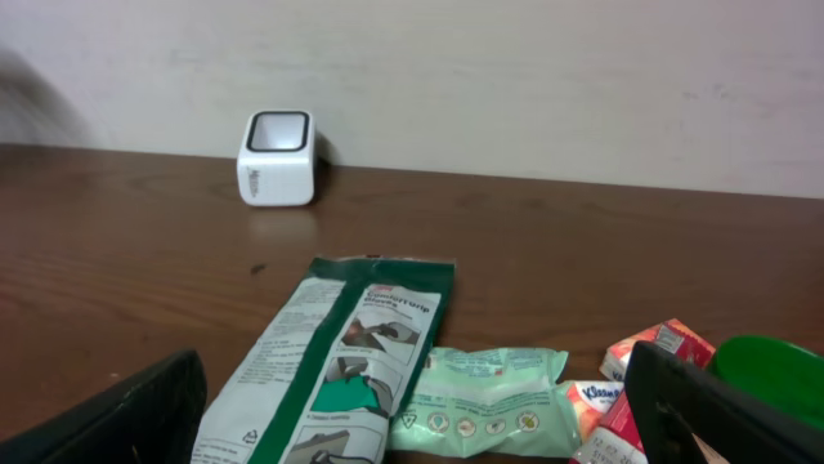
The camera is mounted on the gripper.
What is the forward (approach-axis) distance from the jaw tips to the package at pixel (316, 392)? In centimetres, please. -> 11.8 centimetres forward.
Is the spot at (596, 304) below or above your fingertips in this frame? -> The spot at (596, 304) appears above the fingertips in the frame.
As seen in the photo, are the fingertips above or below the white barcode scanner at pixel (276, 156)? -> The fingertips appear below the white barcode scanner at pixel (276, 156) in the photo.
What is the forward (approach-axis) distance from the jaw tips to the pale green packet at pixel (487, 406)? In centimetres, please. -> 11.9 centimetres forward.
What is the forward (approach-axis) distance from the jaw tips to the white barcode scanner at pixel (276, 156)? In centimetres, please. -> 40.8 centimetres forward.
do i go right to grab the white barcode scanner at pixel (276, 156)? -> No
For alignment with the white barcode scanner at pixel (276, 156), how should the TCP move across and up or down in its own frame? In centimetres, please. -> Shift 15.8 centimetres left and 5.3 centimetres down.
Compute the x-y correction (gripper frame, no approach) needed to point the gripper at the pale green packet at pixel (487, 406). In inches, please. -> Shift 1.9 inches right and 5.4 inches down.
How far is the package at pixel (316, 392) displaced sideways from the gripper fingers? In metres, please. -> That's 0.057 metres left.
